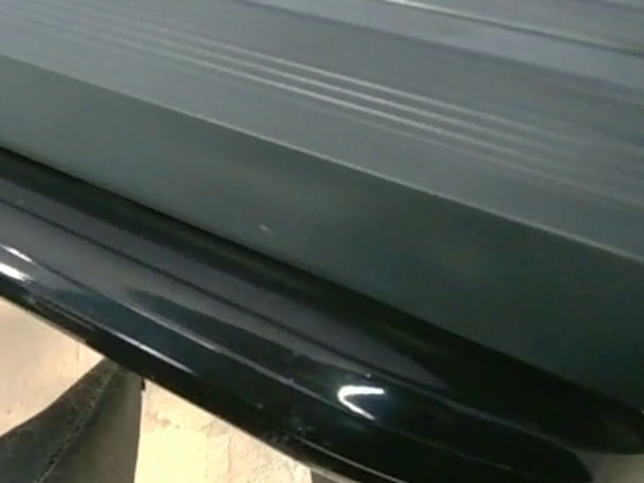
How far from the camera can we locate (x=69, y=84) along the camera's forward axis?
0.076 m

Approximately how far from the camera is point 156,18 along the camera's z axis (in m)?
0.069

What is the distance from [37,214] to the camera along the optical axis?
79 millimetres

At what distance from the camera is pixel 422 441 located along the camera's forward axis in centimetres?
6.8

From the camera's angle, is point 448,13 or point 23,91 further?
point 23,91

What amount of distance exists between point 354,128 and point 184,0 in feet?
0.063

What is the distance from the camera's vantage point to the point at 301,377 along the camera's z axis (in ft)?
0.224

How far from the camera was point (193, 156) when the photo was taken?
0.072 meters

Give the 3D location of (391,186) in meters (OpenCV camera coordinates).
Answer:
(0.005, -0.004, 0.064)

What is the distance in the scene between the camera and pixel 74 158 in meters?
0.080

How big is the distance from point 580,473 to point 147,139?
0.051 meters

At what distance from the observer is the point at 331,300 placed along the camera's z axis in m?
0.071

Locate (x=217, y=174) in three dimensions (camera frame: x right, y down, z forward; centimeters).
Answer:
(-1.0, -0.6, 7.2)

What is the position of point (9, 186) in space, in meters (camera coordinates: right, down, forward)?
(-0.035, -0.006, 0.082)

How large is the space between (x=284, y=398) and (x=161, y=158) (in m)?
0.026

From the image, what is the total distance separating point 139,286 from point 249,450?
0.126 metres

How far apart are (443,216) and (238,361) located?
23 millimetres

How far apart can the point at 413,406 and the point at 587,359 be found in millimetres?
15

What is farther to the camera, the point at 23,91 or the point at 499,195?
the point at 23,91

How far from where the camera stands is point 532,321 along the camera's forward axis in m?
0.064
